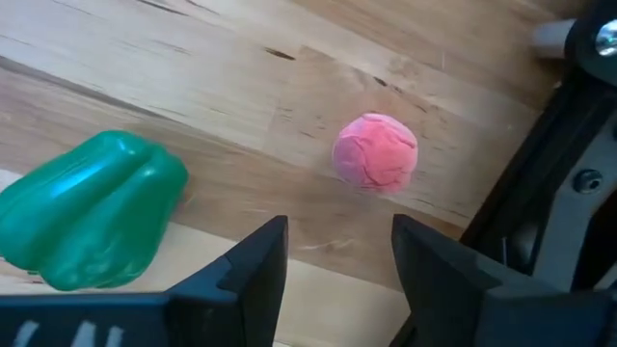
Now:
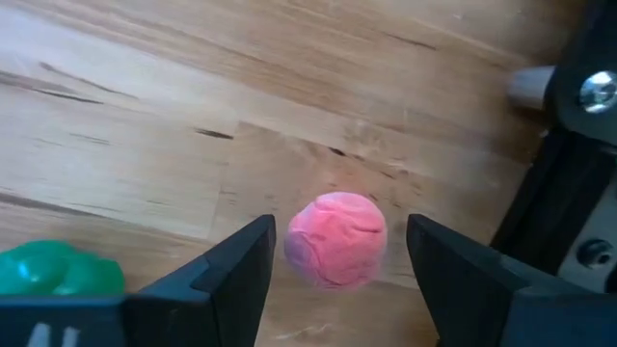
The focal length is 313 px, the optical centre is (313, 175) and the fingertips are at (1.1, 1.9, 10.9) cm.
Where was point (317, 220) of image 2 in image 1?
[366, 127]
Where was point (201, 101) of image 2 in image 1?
[272, 23]
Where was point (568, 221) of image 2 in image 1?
[568, 155]
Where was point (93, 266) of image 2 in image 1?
[167, 157]
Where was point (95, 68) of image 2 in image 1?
out of view
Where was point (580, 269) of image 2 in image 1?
[573, 194]
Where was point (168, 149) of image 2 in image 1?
[237, 64]
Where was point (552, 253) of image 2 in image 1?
[552, 183]
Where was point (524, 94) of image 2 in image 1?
[547, 43]
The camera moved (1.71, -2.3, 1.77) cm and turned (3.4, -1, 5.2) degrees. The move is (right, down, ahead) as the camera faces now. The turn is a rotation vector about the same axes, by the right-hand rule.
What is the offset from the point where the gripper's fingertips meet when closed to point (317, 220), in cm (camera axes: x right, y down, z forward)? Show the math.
In image 1: (366, 127)
Lens distortion: small
With the camera's turn undone = (366, 127) rotated by (-3.4, 1, -5.2) degrees = (367, 141)
Disparity in y = 141 − 220 = -79 px
Pixels from centre = 141 − 175 = -34 px
Depth = (focal length × move down − pixels from centre × move ahead) / disparity = (313 × (-2.3) − (-34) × 1.77) / (-79) = (-719.9 − (-60.18)) / (-79) = -659.72 / (-79) = 8.4 cm
Right of the camera = (x − centre x) × depth / focal length = (317 − 313) × 8.4 / 313 = 0.1 cm
Down from the camera = (y − centre y) × depth / focal length = (220 − 175) × 8.4 / 313 = 1.2 cm
From the fingertips = (right, down, depth) − fingertips = (0.1, 1.2, 8.4) − (1.1, 1.9, 10.9) = (-1.0, -0.7, -2.5) cm
Is that point where the fingertips would close? maybe
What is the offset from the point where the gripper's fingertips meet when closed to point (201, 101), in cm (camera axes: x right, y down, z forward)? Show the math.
In image 1: (272, 23)
Lens distortion: small
With the camera's turn undone = (272, 23) rotated by (-3.4, 1, -5.2) degrees = (266, 50)
Disparity in x = 266 − 201 = 65 px
Pixels from centre = 266 − 313 = -47 px
Depth = (focal length × move right − pixels from centre × move ahead) / disparity = (313 × 1.71 − (-47) × 1.77) / 65 = (535.23 − (-83.19)) / 65 = 618.42 / 65 = 9.5 cm
Right of the camera = (x − centre x) × depth / focal length = (201 − 313) × 9.5 / 313 = -3.4 cm
Down from the camera = (y − centre y) × depth / focal length = (101 − 175) × 9.5 / 313 = -2.2 cm
From the fingertips = (right, down, depth) − fingertips = (-3.4, -2.2, 9.5) − (1.1, 1.9, 10.9) = (-4.5, -4.1, -1.4) cm
Is that point where the fingertips would close? no
